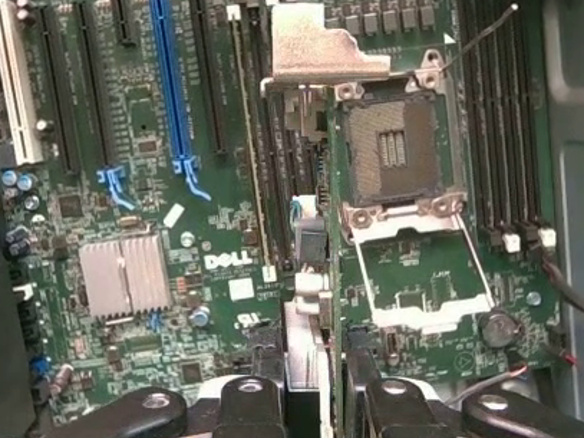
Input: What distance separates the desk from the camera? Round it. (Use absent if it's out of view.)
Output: absent
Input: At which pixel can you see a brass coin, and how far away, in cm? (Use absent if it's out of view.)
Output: absent
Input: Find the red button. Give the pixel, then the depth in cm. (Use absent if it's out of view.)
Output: absent
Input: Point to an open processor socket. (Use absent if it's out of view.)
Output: (395,151)
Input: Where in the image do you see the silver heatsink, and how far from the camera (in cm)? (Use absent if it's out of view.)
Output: (124,272), 31 centimetres
